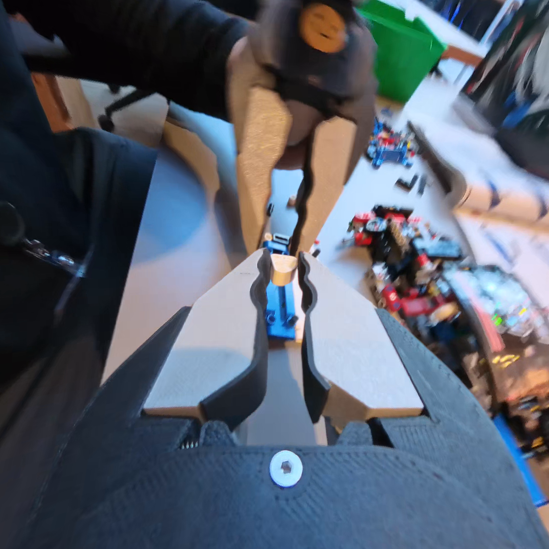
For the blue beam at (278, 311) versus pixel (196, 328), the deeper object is the blue beam at (278, 311).
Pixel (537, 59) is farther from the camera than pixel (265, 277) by 40.2 cm.
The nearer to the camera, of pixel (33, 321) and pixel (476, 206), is pixel (33, 321).
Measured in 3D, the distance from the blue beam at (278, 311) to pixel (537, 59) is 75.6 cm.
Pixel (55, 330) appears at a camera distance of 26.6 cm.
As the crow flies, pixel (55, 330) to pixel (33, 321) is 3.4 cm.
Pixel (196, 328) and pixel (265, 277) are 4.4 cm apart.
